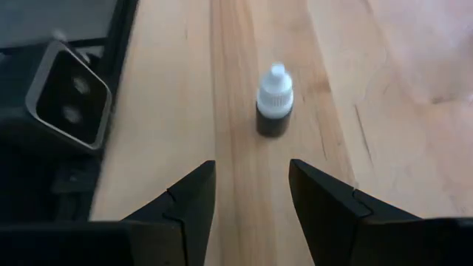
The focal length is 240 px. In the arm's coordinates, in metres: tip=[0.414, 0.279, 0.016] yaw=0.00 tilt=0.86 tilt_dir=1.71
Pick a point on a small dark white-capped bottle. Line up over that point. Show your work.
Small dark white-capped bottle: at (275, 109)
Where the gripper would land: (261, 185)
Error right in the image ≈ 0.010 m
Error up in the image ≈ 0.027 m
Image right, in the arm's axes = (cos(yaw), sin(yaw)) = (cos(0.00), sin(0.00)) = (1.000, 0.000)
Image up, in the arm's axes = (-sin(yaw), cos(yaw)) = (0.000, 1.000)
Move = error right × image right + error up × image up = 0.010 × (1.000, 0.000) + 0.027 × (0.000, 1.000) = (0.010, 0.027) m
Target = tip + move = (0.414, 0.279) + (0.010, 0.027) = (0.424, 0.306) m
Length of the move = √(0.010² + 0.027²) = 0.029 m
Lined up before moving (within 0.02 m)? 0.029 ≥ 0.02, so no
